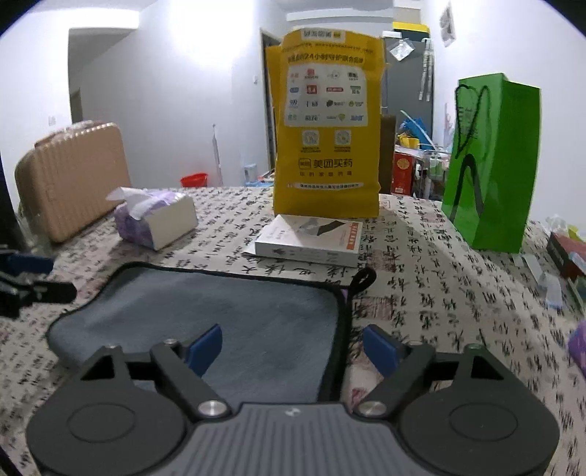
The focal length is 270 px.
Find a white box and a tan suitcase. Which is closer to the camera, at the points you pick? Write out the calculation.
White box: at (311, 242), depth ≈ 34.2 cm
Tan suitcase: at (73, 176), depth ≈ 44.7 cm
Compare the depths: 34.2 < 44.7
Answer: white box
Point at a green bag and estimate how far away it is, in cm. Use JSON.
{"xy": [491, 165], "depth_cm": 28.9}
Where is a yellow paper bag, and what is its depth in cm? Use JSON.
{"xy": [326, 125], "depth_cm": 34.9}
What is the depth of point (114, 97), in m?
2.534
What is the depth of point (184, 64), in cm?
220.9
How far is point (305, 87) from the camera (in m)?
0.315
